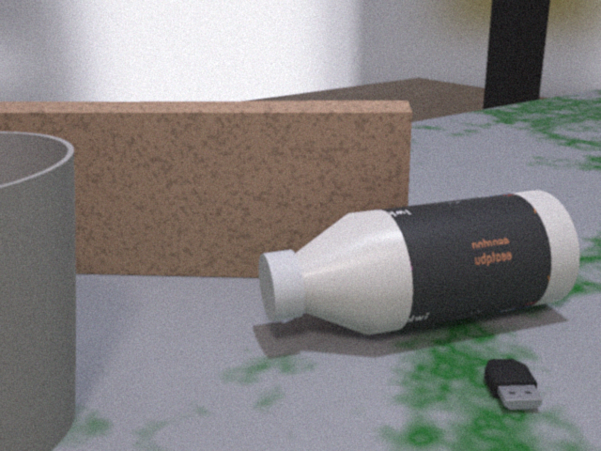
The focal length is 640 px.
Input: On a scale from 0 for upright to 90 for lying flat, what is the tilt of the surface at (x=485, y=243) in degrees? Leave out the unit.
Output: 37
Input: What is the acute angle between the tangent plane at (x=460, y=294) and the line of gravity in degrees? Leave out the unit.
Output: 7
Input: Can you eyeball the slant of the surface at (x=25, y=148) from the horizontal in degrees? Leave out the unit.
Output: 84
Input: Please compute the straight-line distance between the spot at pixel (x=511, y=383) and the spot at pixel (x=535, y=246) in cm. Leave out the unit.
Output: 6.9
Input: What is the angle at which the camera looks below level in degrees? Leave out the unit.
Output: 21
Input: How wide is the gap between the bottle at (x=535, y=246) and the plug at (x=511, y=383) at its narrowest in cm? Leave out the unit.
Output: 2.9
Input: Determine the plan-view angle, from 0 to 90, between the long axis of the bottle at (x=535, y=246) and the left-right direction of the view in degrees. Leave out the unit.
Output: 17
